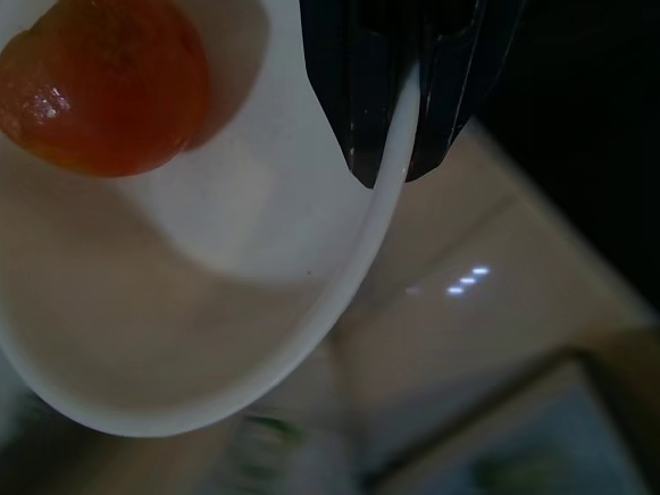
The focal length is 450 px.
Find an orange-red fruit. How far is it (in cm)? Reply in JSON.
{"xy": [100, 75], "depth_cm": 11.2}
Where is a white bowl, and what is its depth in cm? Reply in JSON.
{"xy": [157, 313], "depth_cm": 13.6}
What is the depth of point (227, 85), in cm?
13.9
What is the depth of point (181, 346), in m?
0.12
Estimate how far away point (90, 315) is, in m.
0.13
